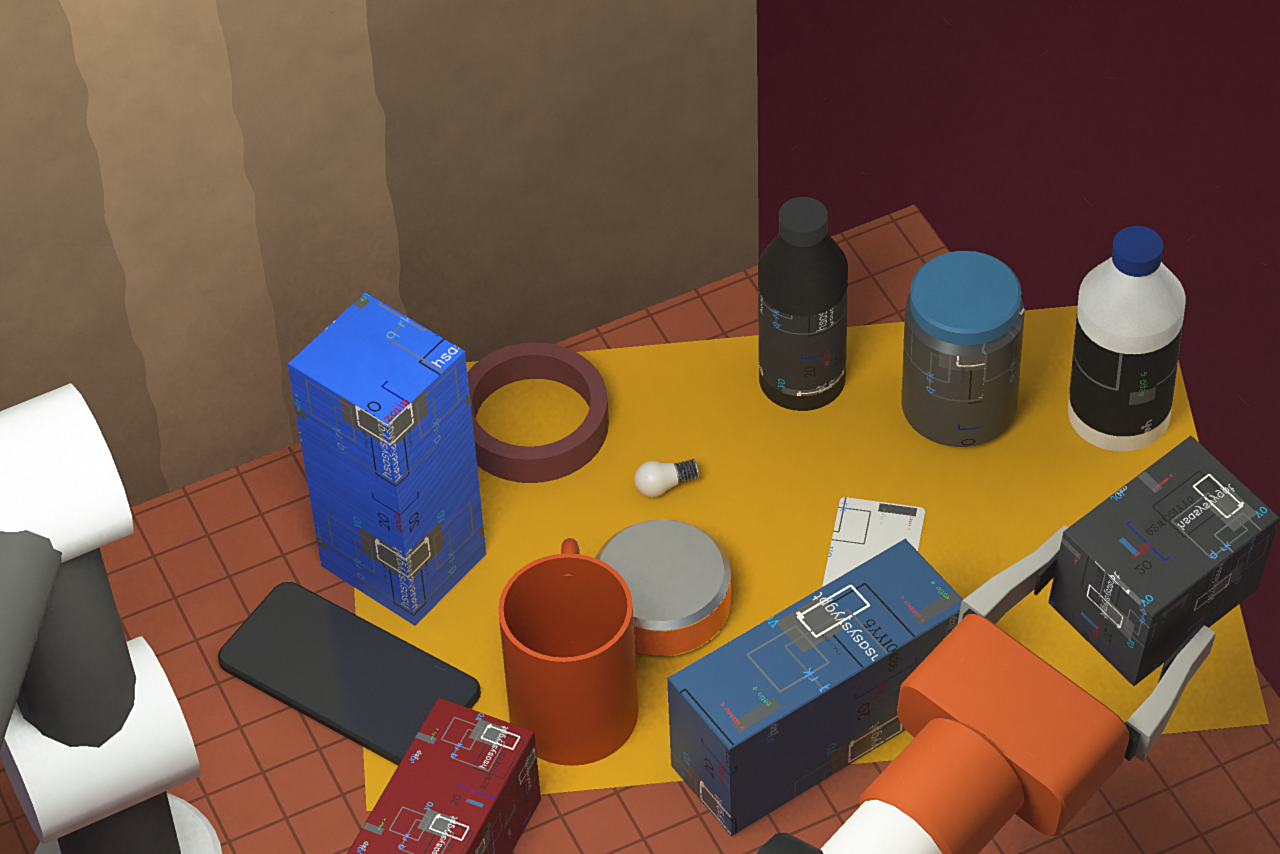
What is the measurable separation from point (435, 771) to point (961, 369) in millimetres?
426

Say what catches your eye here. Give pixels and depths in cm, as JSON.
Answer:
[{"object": "jar", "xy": [962, 349], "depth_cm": 220.7}, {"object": "box", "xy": [389, 456], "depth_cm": 208.0}]

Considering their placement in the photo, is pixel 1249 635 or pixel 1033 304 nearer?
pixel 1249 635

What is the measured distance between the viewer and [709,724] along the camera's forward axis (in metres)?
2.043

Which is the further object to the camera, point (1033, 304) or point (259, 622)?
point (1033, 304)

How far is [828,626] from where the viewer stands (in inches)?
82.05

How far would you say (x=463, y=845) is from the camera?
6.627ft

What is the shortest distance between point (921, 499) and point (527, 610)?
28.4 cm

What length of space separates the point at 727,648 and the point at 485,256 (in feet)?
2.165

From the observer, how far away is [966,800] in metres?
1.887

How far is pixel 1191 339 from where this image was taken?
352.7 cm

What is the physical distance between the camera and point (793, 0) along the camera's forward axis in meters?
3.845

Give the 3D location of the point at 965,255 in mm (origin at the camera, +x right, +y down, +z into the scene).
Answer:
(203, -107, 2233)

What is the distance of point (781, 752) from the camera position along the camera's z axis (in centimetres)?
207.2

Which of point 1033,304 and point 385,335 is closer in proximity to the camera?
point 385,335

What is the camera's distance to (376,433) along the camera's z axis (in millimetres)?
2072

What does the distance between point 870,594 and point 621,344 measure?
32.7cm

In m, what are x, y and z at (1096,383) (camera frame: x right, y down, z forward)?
(0.285, -0.027, 2.236)
